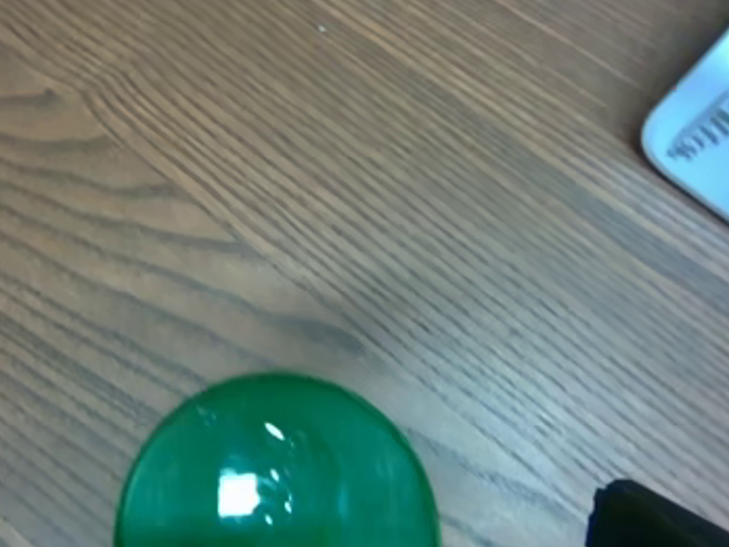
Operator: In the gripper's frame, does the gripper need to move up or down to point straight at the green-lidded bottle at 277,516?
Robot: down
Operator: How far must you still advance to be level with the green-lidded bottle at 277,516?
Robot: 2.7 cm
